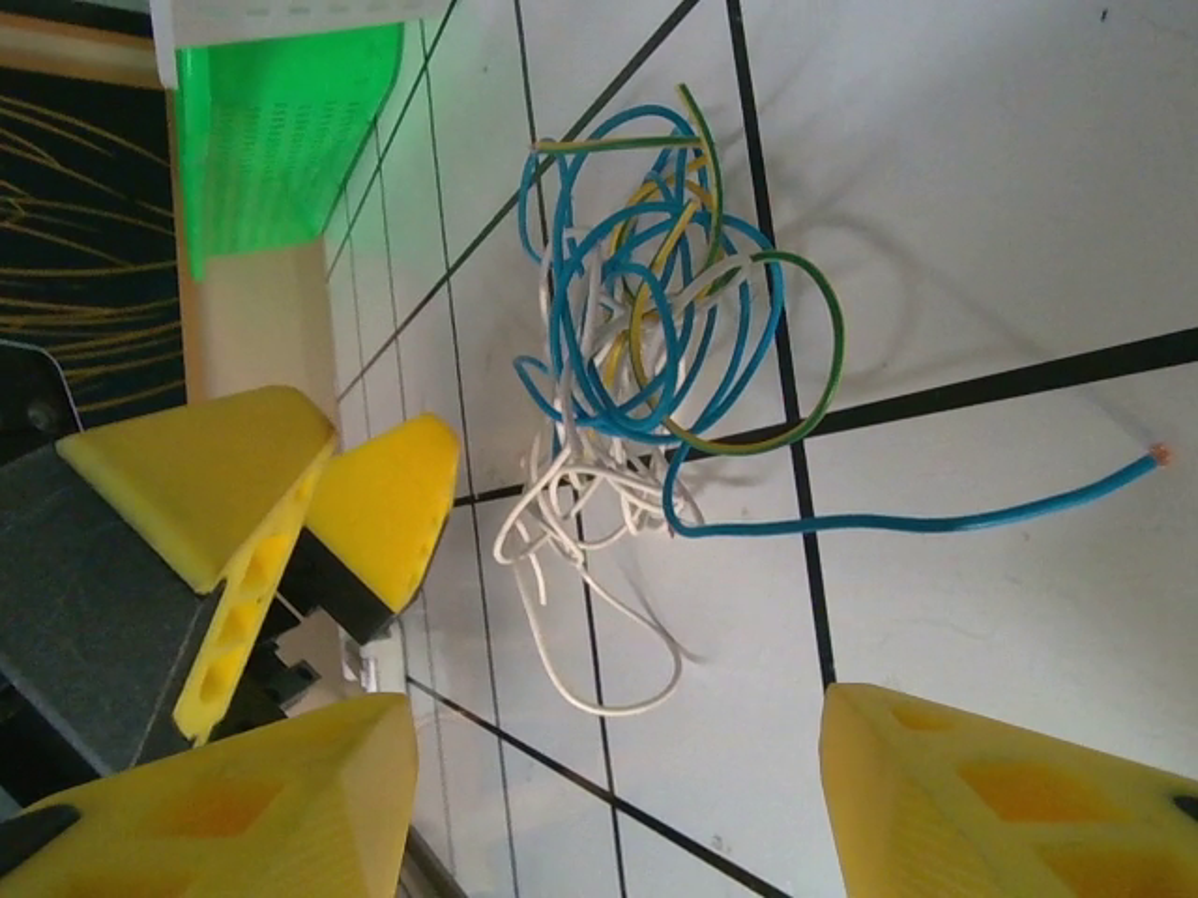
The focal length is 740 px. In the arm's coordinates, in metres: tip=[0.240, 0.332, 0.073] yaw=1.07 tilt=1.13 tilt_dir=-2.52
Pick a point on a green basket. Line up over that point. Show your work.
Green basket: pixel (276, 113)
Spot straight below the gripper: (942, 650)
Gap right in the picture: about -0.318 m
Gap up in the picture: about 0.190 m
Picture right, in the arm's axes = (cos(yaw), sin(yaw)) = (cos(1.07), sin(1.07)) = (0.480, 0.877)
Picture up, in the arm's axes = (-sin(yaw), cos(yaw)) = (-0.877, 0.480)
Move = gap right * picture right + gap up * picture up = -0.318 * (0.480, 0.877) + 0.190 * (-0.877, 0.480) = (-0.319, -0.188) m
Goal = tip + move = (0.240, 0.332) + (-0.319, -0.188) = (-0.079, 0.144) m
Distance to move = sqrt((-0.319)^2 + (-0.188)^2) = 0.370 m
Already lined up (within 0.02 m)? 0.370 >= 0.02, so no
